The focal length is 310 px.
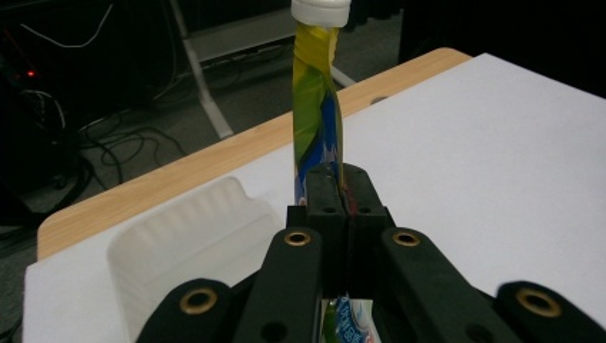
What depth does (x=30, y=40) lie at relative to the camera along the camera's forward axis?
1332mm

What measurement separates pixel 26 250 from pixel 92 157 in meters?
0.491

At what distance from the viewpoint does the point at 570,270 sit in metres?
0.300

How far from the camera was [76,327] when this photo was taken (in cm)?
30.4

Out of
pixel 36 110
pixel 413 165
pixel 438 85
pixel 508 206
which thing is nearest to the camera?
pixel 508 206

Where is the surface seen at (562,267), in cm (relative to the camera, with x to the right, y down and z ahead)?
(25.5, 9.5, 30.3)

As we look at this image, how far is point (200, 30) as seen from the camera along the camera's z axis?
1.446 meters

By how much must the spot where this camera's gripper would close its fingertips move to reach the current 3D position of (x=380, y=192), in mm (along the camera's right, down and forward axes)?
(87, 18, 273)

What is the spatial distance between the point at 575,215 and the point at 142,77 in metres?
1.823

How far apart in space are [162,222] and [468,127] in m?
0.422

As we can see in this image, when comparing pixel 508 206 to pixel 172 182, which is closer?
pixel 508 206

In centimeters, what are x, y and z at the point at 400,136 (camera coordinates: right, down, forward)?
(14.2, -5.2, 45.2)

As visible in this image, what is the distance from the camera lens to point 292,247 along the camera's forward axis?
0.230ft

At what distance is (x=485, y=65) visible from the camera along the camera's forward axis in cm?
56.6

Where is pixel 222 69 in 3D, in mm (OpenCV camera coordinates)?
(-499, -632, 1908)

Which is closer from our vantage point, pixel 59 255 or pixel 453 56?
pixel 59 255

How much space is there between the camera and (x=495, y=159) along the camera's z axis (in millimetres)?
406

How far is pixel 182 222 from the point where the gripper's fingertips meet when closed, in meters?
0.223

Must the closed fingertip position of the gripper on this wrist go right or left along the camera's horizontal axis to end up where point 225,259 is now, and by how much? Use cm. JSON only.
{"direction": "left", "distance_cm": 8.0}

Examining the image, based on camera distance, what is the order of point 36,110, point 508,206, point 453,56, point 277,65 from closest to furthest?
point 508,206, point 453,56, point 36,110, point 277,65

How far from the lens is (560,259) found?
0.308 m

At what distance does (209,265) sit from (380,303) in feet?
0.752

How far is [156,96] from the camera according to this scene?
5.735 ft

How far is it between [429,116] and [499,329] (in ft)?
1.554

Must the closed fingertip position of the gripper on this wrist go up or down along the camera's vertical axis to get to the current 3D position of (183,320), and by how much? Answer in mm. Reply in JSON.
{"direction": "down", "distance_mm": 18}

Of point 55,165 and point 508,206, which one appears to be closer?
point 508,206

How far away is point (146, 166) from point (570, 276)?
1492 millimetres
